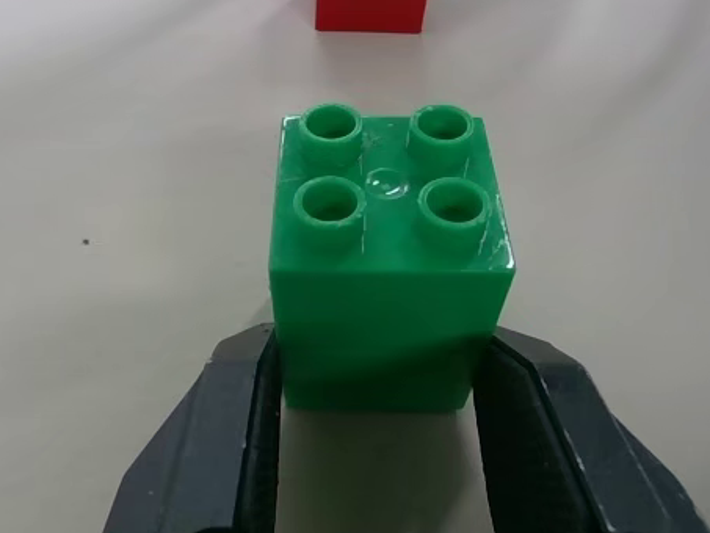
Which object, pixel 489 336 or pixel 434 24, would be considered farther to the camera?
pixel 434 24

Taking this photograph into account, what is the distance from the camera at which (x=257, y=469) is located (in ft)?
0.211

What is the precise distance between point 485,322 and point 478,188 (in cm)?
1.8

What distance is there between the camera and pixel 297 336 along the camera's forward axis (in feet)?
0.285

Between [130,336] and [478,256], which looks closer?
[478,256]

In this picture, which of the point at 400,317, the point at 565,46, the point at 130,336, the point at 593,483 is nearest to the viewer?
the point at 593,483

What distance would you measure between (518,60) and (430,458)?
127 millimetres

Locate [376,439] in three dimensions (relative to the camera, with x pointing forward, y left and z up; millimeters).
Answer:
(101, -4, -29)

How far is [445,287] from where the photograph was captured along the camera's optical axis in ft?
0.261

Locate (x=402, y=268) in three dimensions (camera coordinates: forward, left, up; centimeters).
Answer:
(7.8, -0.6, 0.0)

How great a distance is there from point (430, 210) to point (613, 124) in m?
0.102

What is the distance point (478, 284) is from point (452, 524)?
41mm

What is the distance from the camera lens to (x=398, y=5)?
184mm

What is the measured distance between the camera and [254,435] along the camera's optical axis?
0.217ft

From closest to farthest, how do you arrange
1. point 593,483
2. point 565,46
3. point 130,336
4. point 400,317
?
point 593,483 < point 400,317 < point 130,336 < point 565,46

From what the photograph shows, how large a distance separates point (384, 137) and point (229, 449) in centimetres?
5.4

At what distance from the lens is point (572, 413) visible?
67 mm

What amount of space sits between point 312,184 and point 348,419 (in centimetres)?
4.2

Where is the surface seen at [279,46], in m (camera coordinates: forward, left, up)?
(0.187, 0.022, 0.065)

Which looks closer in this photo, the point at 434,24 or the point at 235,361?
the point at 235,361

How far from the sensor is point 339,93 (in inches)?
6.82

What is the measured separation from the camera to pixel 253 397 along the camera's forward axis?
0.070 metres

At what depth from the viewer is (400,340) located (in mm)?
88
